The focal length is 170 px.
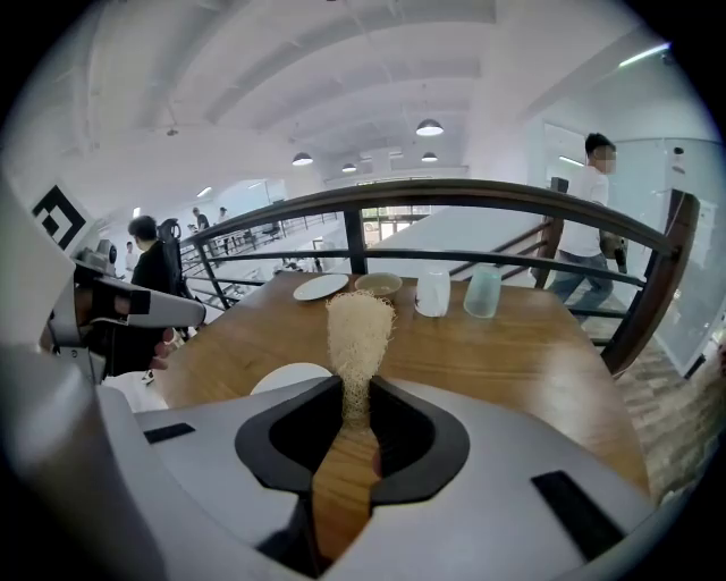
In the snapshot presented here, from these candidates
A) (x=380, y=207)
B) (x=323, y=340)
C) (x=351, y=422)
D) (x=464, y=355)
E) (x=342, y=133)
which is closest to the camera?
(x=351, y=422)

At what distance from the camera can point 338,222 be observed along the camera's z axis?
4.905 metres

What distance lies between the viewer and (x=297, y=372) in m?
0.262

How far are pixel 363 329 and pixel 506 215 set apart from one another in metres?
2.100

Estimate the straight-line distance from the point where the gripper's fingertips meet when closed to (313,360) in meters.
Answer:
0.218

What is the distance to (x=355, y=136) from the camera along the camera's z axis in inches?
133.12

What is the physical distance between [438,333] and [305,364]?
0.833ft

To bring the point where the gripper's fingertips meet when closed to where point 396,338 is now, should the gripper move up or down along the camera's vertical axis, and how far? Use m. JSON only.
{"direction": "down", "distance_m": 0.038}

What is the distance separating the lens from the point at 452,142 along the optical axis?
3.108 metres

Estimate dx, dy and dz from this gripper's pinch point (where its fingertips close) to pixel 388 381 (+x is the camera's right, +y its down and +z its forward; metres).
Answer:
(0.022, 0.000, -0.014)

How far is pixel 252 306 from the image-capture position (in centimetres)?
47.9

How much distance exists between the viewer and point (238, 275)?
119.99 inches

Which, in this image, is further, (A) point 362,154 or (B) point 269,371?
(A) point 362,154

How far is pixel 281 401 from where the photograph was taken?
0.221 feet

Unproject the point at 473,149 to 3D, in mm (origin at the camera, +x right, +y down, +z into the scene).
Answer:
(2407, -3108, 2745)

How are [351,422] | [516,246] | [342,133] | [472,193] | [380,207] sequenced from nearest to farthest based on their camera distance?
1. [351,422]
2. [472,193]
3. [380,207]
4. [516,246]
5. [342,133]

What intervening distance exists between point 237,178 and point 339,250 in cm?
390.2

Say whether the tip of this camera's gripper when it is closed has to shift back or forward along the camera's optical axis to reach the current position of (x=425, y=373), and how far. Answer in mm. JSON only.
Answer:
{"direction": "forward", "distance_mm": 140}

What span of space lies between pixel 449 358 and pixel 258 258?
953 mm

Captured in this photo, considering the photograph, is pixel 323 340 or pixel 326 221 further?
pixel 326 221

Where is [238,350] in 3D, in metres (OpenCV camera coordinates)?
(-0.278, 0.131, 0.325)

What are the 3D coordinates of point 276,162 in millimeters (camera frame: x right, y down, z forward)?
(-1965, -2899, 3117)

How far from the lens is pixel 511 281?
157.0cm

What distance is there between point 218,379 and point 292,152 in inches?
188.07

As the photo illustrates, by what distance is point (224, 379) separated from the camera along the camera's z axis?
257mm

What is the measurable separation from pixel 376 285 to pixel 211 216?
178.94 inches

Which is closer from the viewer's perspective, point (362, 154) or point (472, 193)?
point (472, 193)
